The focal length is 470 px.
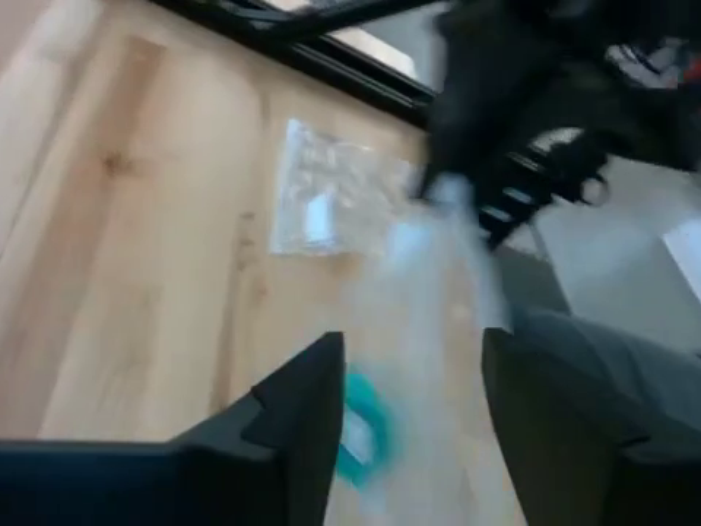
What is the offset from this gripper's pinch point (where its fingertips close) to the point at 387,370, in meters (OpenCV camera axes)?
(0.014, 0.060, 0.242)

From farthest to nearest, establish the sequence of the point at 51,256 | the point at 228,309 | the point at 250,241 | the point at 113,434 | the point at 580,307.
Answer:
the point at 580,307
the point at 250,241
the point at 228,309
the point at 51,256
the point at 113,434

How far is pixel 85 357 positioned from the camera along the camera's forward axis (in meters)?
0.25

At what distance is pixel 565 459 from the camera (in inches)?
2.64

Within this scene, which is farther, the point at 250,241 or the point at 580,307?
the point at 580,307

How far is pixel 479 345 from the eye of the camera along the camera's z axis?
0.42 m

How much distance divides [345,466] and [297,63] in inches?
16.19

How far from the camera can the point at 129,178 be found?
0.33 m

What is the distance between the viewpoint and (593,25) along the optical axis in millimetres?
175

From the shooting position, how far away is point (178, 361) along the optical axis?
0.28m

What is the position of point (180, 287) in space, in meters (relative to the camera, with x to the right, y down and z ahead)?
(-0.108, 0.015, 0.303)

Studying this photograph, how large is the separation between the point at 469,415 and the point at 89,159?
33.1 centimetres

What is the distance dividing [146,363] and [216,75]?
29.1 cm

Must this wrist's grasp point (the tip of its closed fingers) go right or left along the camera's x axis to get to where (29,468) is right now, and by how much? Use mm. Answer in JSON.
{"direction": "left", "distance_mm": 37}

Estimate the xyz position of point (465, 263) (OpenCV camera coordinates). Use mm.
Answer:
(117, 1, 478)

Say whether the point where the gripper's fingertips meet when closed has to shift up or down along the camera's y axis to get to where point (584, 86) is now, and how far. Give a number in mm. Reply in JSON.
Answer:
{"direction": "up", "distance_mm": 90}

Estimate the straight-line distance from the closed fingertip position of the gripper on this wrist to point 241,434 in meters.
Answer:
0.06

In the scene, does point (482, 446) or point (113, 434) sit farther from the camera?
point (482, 446)

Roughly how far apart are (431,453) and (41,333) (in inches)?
9.87

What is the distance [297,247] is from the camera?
372 mm

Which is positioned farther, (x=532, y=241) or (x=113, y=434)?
(x=532, y=241)

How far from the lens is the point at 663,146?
197mm

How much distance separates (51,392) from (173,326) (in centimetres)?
7.0

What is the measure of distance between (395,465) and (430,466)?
0.03 metres

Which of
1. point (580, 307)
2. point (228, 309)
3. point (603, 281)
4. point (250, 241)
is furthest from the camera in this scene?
point (603, 281)

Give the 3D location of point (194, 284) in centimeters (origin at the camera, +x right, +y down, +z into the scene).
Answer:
(-10.0, 1.4, 30.9)

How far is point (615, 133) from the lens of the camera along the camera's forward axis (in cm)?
19.9
